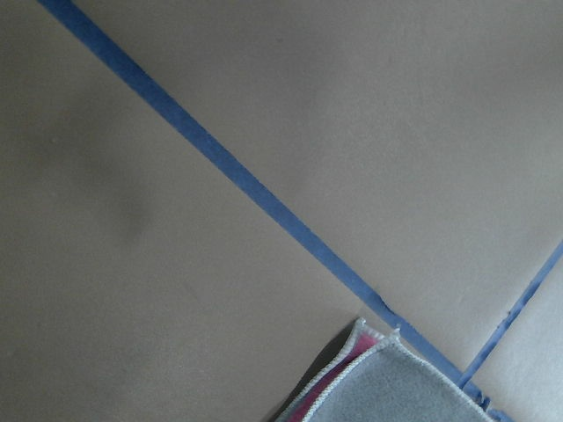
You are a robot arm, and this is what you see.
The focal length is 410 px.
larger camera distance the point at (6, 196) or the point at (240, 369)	the point at (240, 369)
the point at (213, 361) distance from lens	23 cm
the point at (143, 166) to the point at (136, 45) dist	6 cm
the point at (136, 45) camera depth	19 cm
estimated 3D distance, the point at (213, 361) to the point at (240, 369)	2 cm
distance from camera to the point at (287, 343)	25 cm
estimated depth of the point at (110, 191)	20 cm
